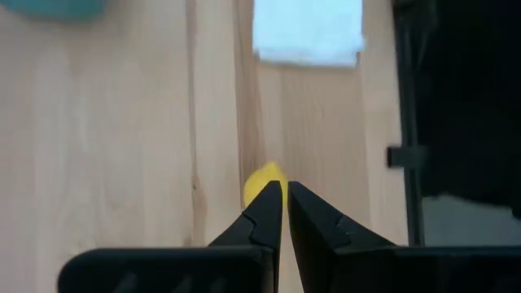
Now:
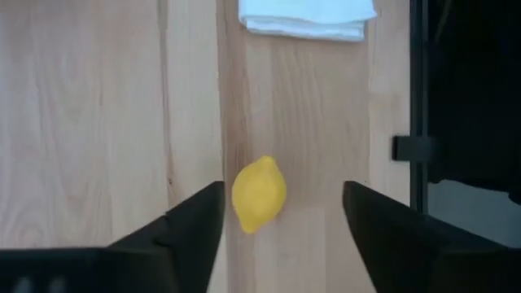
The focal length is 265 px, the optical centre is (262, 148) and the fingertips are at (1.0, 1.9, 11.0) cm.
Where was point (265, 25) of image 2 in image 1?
[275, 55]
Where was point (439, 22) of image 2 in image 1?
[419, 50]
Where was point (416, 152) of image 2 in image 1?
[408, 159]
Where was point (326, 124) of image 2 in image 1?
[327, 137]
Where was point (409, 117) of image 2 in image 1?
[401, 130]
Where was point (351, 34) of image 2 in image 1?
[346, 62]
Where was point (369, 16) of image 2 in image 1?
[360, 49]
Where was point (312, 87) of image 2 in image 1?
[314, 106]
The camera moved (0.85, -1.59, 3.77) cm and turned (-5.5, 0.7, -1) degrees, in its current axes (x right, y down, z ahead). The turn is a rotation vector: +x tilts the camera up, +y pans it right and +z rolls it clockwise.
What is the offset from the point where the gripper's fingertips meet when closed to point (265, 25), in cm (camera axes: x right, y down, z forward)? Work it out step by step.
In image 1: (275, 55)
Lens distortion: small
Corrected for the turn = (275, 55) rotated by (5.5, -0.7, 1) degrees = (274, 26)
Parallax in x = 274 - 265 = 9 px, too small to triangulate
Depth ≈ 22.0 cm
Right of the camera = (x - centre x) * depth / focal length = (265 - 262) * 22.0 / 265 = 0.2 cm
Down from the camera = (y - centre y) * depth / focal length = (25 - 148) * 22.0 / 265 = -10.2 cm
From the fingertips = (right, down, depth) - fingertips = (0.2, -10.2, 22.0) - (1.0, 1.9, 11.0) = (-0.8, -12.1, 11.0) cm
Would the fingertips close on that exact spot? no
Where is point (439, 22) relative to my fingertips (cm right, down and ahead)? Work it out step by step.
In image 1: (419, 50)
Lens distortion: small
Corrected for the turn = (419, 50) rotated by (5.5, -0.7, 1) degrees = (423, 24)
Parallax in x = 423 - 439 = -16 px
Pixels from centre = 423 - 262 = 161 px
Depth = (focal length * move right - pixels from centre * move ahead) / parallax = (265 * 0.85 - 161 * 3.77) / (-16) = (225.25 - 606.97) / (-16) = -381.72 / (-16) = 23.9 cm
Right of the camera ≈ 16.2 cm
Down from the camera ≈ -11.6 cm
From the fingertips = (right, down, depth) - fingertips = (16.2, -11.6, 23.9) - (1.0, 1.9, 11.0) = (15.2, -13.5, 12.9) cm
Would the fingertips close on that exact spot? no
